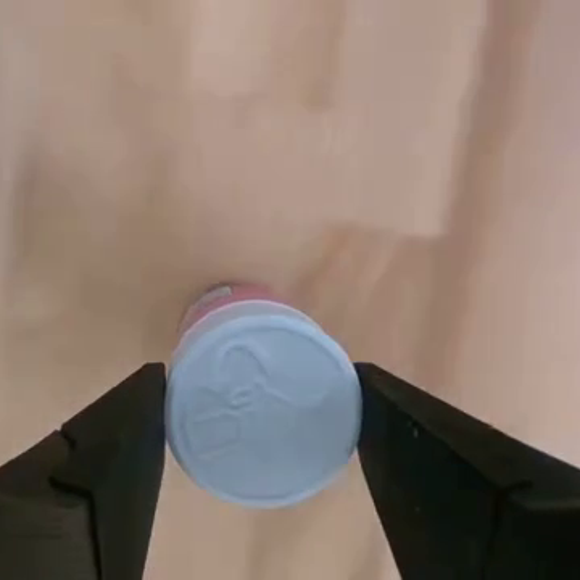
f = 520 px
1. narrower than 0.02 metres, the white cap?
nope
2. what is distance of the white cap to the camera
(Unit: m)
0.091
